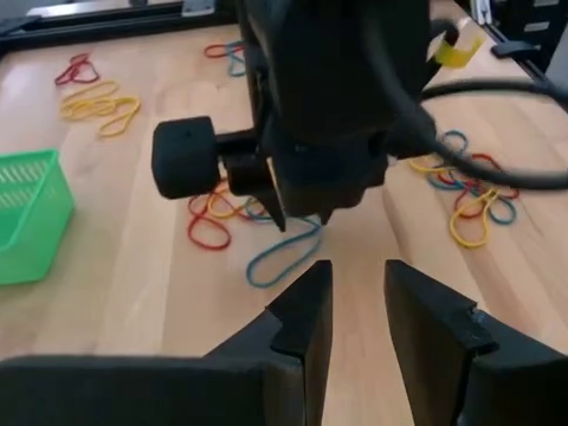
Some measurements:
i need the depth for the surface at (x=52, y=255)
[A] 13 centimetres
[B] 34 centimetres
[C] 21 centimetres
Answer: [B]
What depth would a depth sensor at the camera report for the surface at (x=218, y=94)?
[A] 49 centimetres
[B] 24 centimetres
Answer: [A]
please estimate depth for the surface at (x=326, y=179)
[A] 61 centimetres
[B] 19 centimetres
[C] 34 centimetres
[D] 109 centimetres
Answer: [B]
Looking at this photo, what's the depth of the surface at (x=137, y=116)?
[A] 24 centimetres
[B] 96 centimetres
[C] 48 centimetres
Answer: [C]
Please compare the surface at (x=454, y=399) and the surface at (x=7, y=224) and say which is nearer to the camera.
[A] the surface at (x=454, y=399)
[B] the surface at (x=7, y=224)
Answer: [A]
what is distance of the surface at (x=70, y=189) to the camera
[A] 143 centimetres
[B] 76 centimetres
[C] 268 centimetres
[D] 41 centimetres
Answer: [D]
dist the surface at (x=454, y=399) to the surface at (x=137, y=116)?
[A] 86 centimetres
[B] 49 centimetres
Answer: [B]
